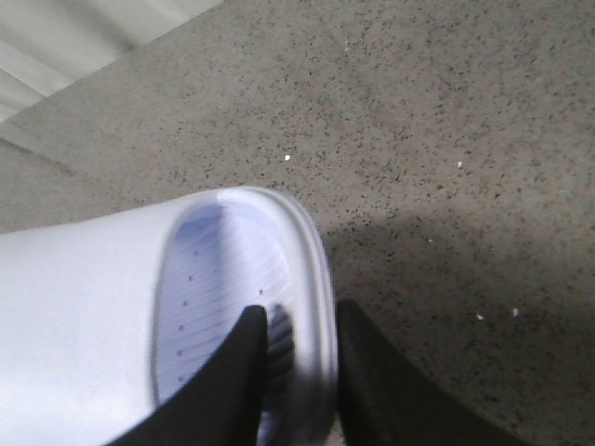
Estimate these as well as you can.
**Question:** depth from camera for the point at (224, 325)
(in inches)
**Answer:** Roughly 5.6 in from the viewpoint.

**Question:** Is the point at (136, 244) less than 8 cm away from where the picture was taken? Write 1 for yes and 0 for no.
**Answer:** 0

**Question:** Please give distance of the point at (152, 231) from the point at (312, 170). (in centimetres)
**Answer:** 20.0 cm

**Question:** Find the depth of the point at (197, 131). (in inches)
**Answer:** The camera is 16.7 in from the point at (197, 131).

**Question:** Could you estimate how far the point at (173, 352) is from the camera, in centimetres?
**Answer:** The point at (173, 352) sits about 14.4 cm away.

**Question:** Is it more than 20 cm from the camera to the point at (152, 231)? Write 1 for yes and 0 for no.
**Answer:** 0

